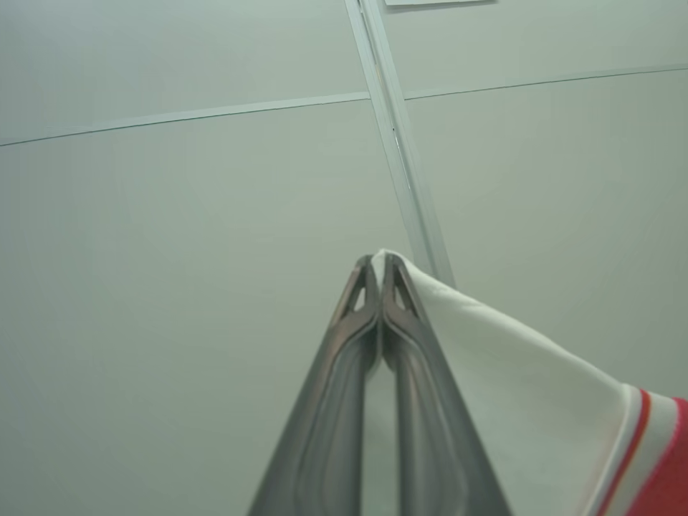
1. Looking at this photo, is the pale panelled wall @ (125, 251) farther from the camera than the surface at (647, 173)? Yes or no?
no
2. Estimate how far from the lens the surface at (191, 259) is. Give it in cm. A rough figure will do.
63
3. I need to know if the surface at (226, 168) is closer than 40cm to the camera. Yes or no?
no
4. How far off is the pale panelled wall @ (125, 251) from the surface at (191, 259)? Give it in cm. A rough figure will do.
11
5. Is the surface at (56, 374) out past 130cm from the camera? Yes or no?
no
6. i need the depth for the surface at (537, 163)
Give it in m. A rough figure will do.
0.74
